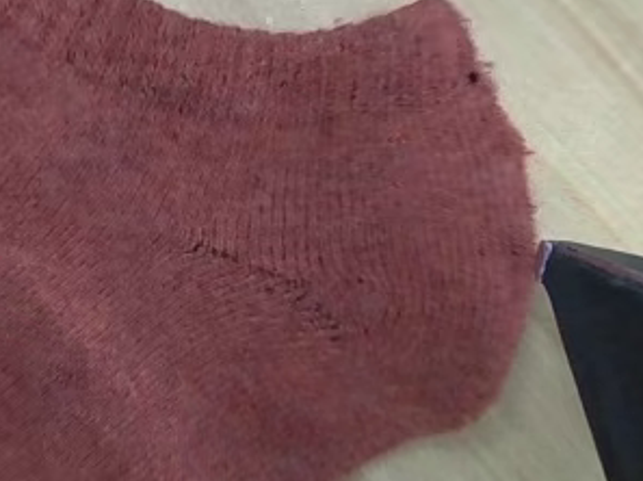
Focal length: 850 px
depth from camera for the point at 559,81 14.4 centimetres
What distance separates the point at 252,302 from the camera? 12.8 centimetres
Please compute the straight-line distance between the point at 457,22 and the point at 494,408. 6.0 centimetres
